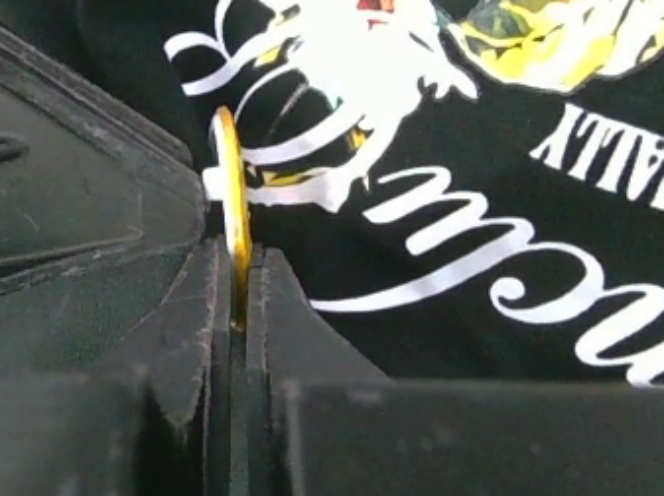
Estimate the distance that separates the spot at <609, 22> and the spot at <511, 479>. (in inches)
4.3 inches
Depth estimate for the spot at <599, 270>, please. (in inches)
5.1 inches
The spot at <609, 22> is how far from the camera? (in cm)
12.5 centimetres
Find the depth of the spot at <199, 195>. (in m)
0.131 metres
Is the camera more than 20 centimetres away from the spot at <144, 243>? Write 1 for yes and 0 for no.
0
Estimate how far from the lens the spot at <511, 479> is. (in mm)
34 millimetres
